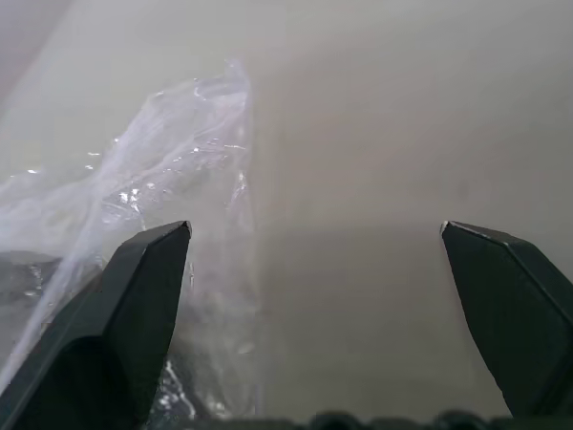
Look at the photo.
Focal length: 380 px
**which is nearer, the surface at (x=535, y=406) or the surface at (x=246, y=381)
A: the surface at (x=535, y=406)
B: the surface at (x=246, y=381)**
A

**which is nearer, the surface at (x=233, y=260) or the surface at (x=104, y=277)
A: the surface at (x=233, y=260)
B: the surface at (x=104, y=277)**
B

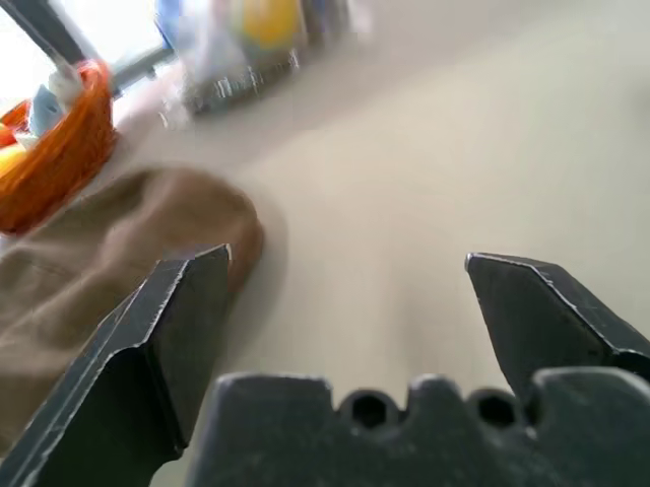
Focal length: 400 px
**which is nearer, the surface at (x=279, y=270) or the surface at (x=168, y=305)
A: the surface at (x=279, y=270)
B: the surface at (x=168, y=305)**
B

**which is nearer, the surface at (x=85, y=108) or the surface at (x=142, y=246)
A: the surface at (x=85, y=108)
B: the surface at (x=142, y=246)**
B

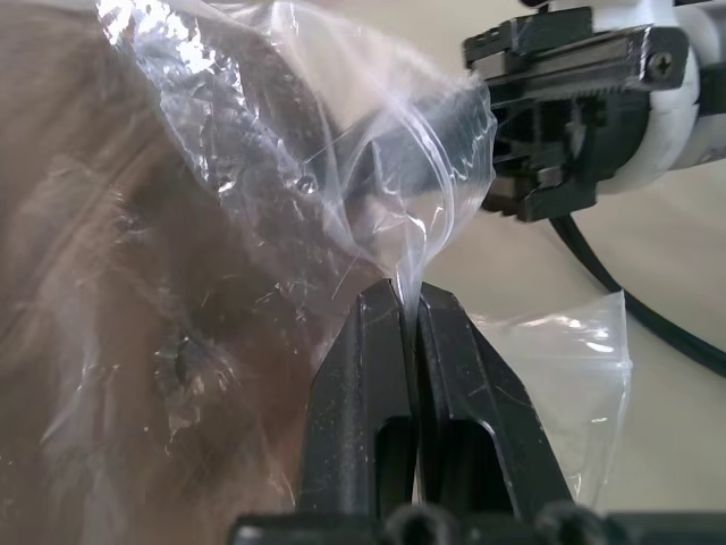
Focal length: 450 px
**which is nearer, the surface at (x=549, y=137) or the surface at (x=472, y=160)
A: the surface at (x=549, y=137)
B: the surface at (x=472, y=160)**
B

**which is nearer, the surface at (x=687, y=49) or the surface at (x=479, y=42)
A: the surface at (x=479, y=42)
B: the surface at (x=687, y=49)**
B

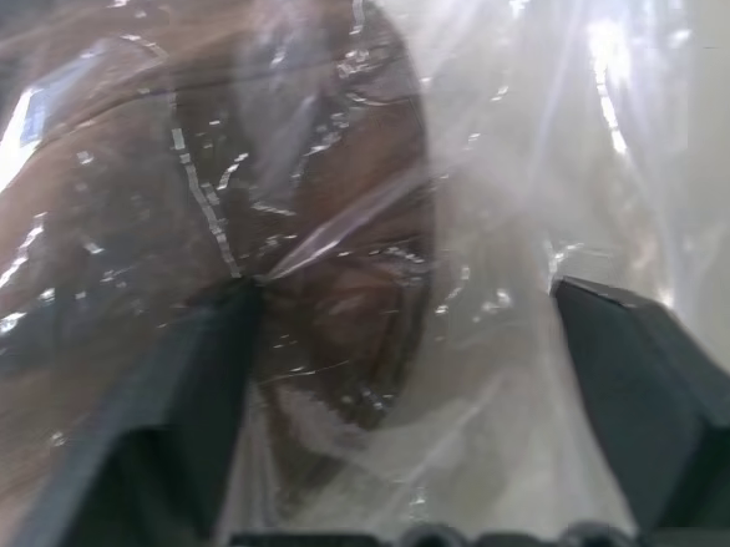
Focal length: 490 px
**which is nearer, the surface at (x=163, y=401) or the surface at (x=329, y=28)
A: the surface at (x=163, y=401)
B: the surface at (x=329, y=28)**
A

